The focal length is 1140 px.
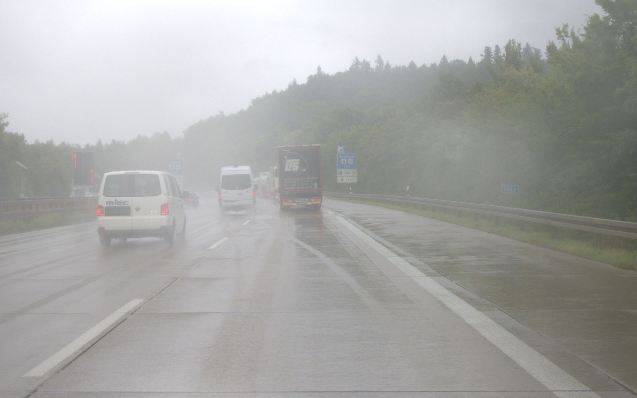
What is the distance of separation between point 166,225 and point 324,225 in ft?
132

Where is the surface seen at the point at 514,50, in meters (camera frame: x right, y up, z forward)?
(11.85, 8.62, 68.07)

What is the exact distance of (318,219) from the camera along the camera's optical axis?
67.1m

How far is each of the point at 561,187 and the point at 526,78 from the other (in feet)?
67.0

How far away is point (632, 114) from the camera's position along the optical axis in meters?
37.4

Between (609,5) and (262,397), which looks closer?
(262,397)

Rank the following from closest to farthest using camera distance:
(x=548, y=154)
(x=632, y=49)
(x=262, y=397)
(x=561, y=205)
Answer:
1. (x=262, y=397)
2. (x=632, y=49)
3. (x=561, y=205)
4. (x=548, y=154)

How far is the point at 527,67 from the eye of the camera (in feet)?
208

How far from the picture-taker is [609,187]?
127ft

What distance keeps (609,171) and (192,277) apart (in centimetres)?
1832

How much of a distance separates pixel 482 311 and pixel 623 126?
95.6 ft

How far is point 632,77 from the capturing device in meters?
37.2

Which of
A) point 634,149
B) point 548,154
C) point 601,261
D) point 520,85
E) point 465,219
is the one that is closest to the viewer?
point 601,261

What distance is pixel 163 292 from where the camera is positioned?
2727 centimetres

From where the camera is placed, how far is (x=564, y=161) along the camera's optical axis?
4565cm

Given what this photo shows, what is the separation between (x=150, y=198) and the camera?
27.3 meters

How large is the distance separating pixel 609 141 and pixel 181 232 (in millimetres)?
15863

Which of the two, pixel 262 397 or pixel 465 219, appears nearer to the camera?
pixel 262 397

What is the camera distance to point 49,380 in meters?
9.09

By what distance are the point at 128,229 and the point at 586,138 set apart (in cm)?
2113

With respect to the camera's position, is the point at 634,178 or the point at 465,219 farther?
the point at 465,219

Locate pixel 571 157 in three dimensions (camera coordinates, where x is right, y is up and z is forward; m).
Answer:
(10.27, 1.51, 45.76)

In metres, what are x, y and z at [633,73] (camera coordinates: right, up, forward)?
(10.44, 3.99, 37.46)
